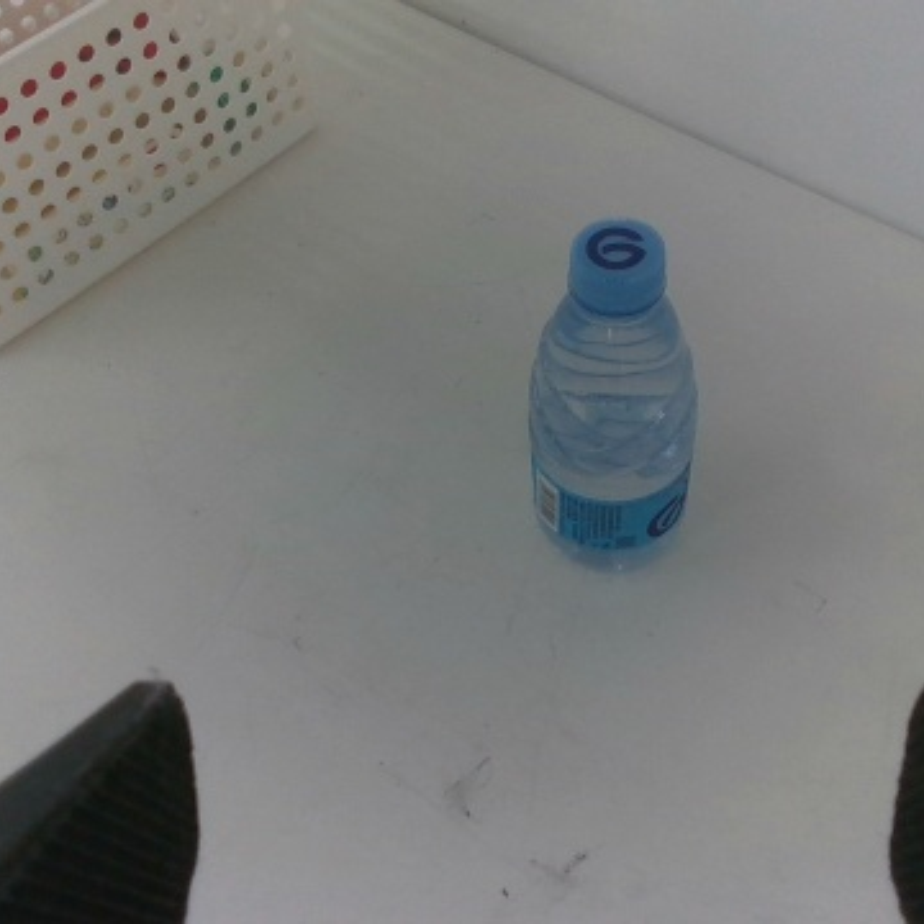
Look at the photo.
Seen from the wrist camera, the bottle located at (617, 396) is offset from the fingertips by 4.3 centimeters right.
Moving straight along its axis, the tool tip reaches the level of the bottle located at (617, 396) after 30.9 centimeters.
